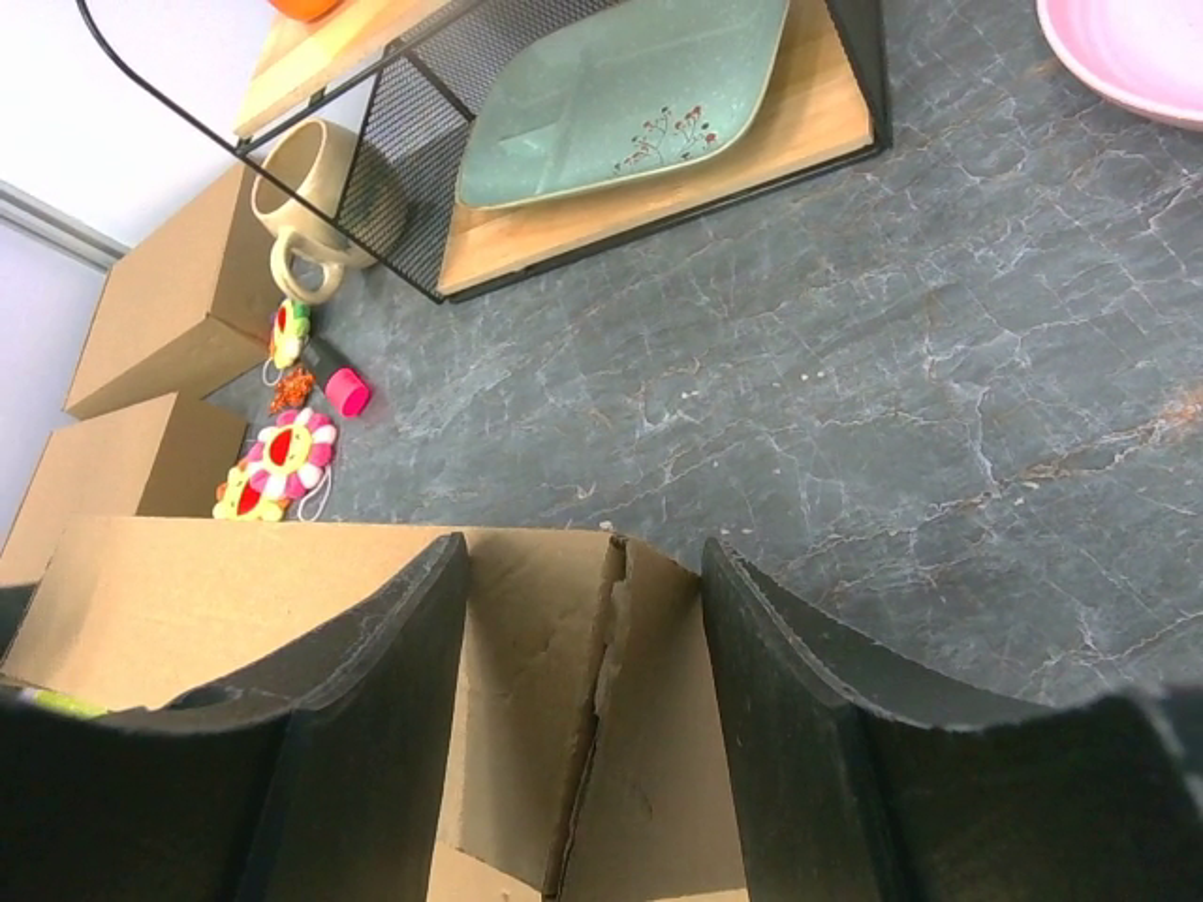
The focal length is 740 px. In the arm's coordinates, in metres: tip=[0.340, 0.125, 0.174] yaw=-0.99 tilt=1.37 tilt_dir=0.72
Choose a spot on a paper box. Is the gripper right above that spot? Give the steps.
Paper box: pixel (587, 788)
Spot straight below the gripper: (588, 555)
Error right in the image ≈ 0.007 m
Error up in the image ≈ -0.044 m
Image right, in the arm's axes = (cos(yaw), sin(yaw)) = (cos(-0.99), sin(-0.99)) = (0.549, -0.836)
Image up, in the arm's axes = (-sin(yaw), cos(yaw)) = (0.836, 0.549)
Move = error right × image right + error up × image up = 0.007 × (0.549, -0.836) + (-0.044) × (0.836, 0.549) = (-0.033, -0.030) m
New position = tip + move = (0.340, 0.125) + (-0.033, -0.030) = (0.307, 0.095) m
Distance to move = √((-0.033)² + (-0.030)²) = 0.045 m
Lined up (within 0.02 m)? 0.045 ≥ 0.02, so no
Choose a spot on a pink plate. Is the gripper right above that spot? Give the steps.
Pink plate: pixel (1134, 47)
Spot straight below the gripper: (588, 555)
Error right in the image ≈ 0.153 m
Error up in the image ≈ 0.217 m
Image right, in the arm's axes = (cos(yaw), sin(yaw)) = (cos(-0.99), sin(-0.99)) = (0.549, -0.836)
Image up, in the arm's axes = (-sin(yaw), cos(yaw)) = (0.836, 0.549)
Move = error right × image right + error up × image up = 0.153 × (0.549, -0.836) + 0.217 × (0.836, 0.549) = (0.265, -0.009) m
New position = tip + move = (0.340, 0.125) + (0.265, -0.009) = (0.605, 0.116) m
Distance to move = √(0.265² + (-0.009)²) = 0.265 m
Lined up (within 0.02 m)? 0.265 ≥ 0.02, so no
